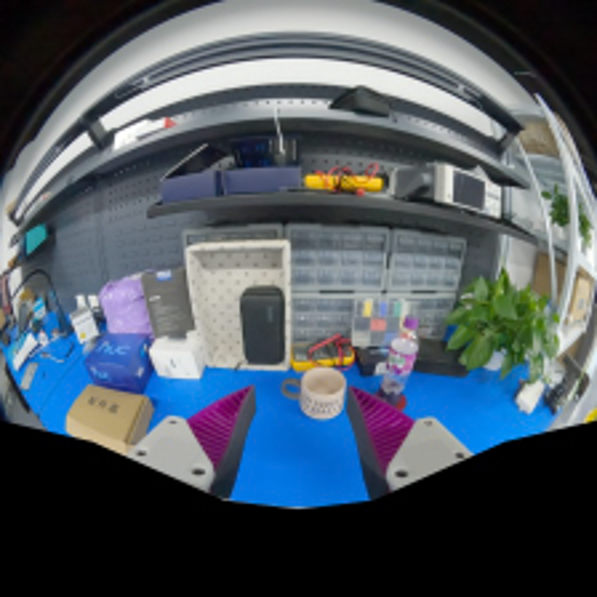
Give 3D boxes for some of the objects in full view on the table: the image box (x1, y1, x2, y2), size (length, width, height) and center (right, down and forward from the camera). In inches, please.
- beige ceramic mug: [283, 368, 346, 421]; [5.5, 3.8, 3.5]; [1.4, 8.5, 19.1] in

